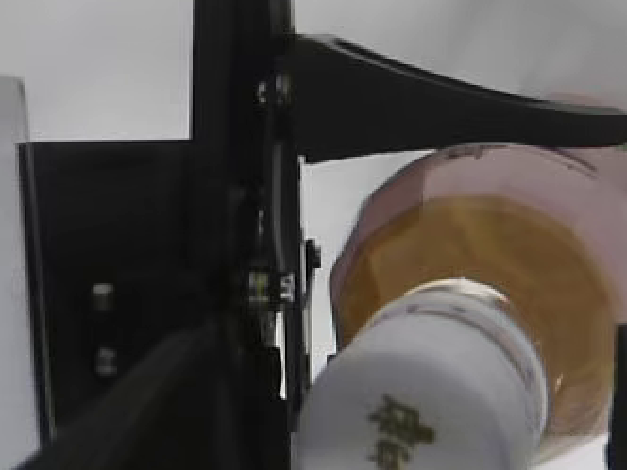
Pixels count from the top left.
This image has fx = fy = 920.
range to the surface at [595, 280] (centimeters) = 14
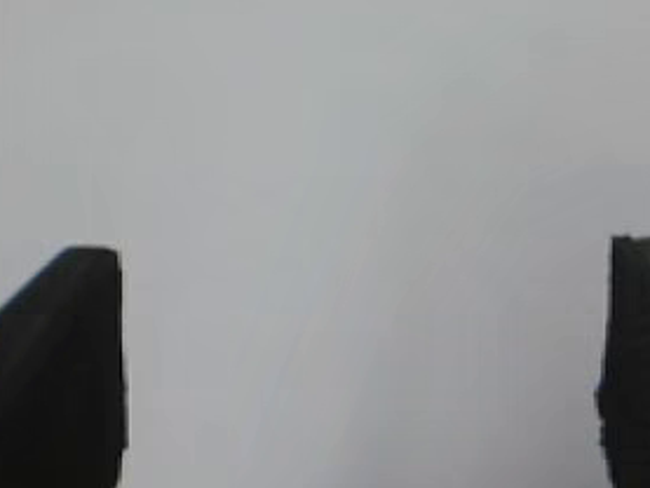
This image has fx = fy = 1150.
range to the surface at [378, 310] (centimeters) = 38
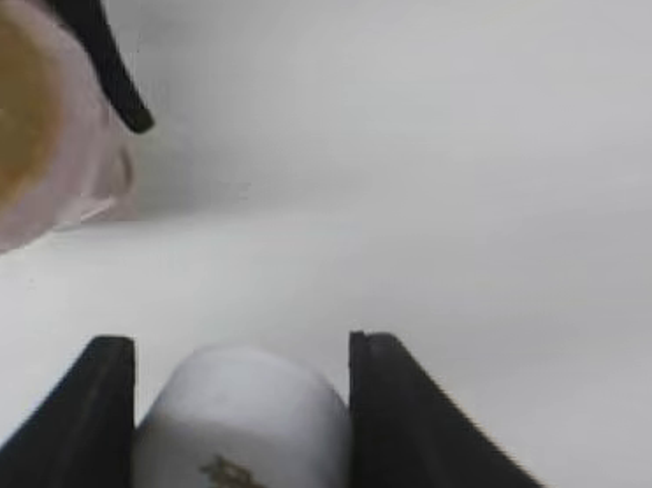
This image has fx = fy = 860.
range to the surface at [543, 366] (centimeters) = 38
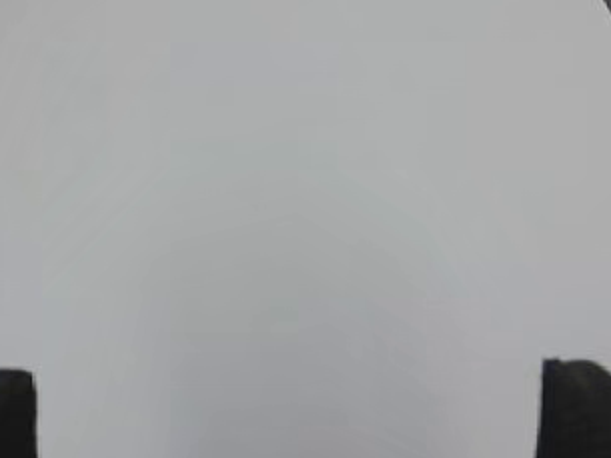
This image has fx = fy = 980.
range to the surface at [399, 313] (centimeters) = 40
